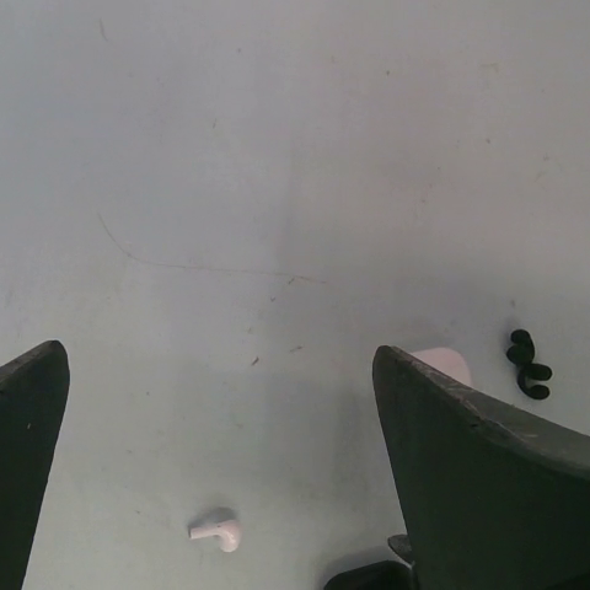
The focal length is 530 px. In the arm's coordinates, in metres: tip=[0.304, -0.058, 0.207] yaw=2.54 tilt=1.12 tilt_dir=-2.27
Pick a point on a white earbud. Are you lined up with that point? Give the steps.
White earbud: at (226, 529)
Going straight down, the gripper lands at: (158, 392)
Offset right in the image ≈ 0.043 m
Offset up in the image ≈ -0.082 m
Image right, in the arm's axes = (cos(yaw), sin(yaw)) = (cos(2.54), sin(2.54)) = (-0.824, 0.566)
Image up, in the arm's axes = (-sin(yaw), cos(yaw)) = (-0.566, -0.824)
Move = offset right * image right + offset up * image up = 0.043 * (-0.824, 0.566) + (-0.082) * (-0.566, -0.824) = (0.011, 0.092) m
Goal = tip + move = (0.304, -0.058) + (0.011, 0.092) = (0.315, 0.034) m
Length of the move = sqrt(0.011^2 + 0.092^2) = 0.093 m
Lined up (within 0.02 m)? 0.093 >= 0.02, so no
